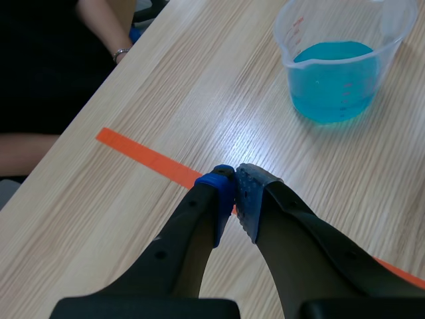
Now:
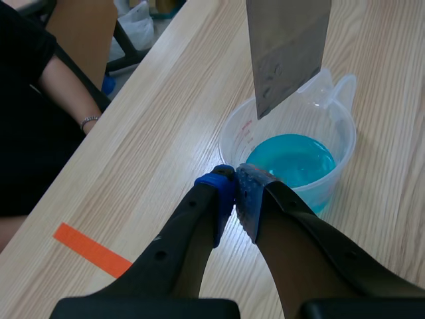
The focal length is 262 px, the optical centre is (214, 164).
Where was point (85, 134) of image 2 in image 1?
[117, 63]
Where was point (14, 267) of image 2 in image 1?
[60, 163]
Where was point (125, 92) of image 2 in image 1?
[164, 14]
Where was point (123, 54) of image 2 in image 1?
[150, 5]
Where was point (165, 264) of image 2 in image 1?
on the gripper
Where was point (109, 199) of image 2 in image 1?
[149, 107]
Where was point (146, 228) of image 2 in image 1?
[185, 131]
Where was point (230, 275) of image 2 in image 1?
[266, 168]
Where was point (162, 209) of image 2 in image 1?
[201, 114]
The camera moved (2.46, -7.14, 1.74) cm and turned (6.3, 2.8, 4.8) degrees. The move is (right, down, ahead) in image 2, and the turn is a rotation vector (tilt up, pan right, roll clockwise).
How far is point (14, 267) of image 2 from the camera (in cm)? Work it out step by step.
Same point in image 1: (60, 163)
Lens distortion: small
With the camera's turn undone = (60, 163) rotated by (-6.3, -2.8, -4.8) degrees = (43, 206)
Parallax in y = 206 − 267 = -61 px
Pixels from centre = 206 − 164 = 42 px
Depth = (focal length × move down − pixels from centre × move ahead) ÷ parallax = (262 × (-7.14) − 42 × 1.74) ÷ (-61) = (-1870.68 − 73.08) ÷ (-61) = -1943.76 ÷ (-61) = 31.9 cm
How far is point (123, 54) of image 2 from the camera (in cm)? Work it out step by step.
Same point in image 1: (150, 5)
Lens distortion: small
With the camera's turn undone = (150, 5) rotated by (-6.3, -2.8, -4.8) degrees = (129, 46)
Parallax in y = 46 − 54 = -8 px, too small to triangulate
Depth ≈ 196.2 cm
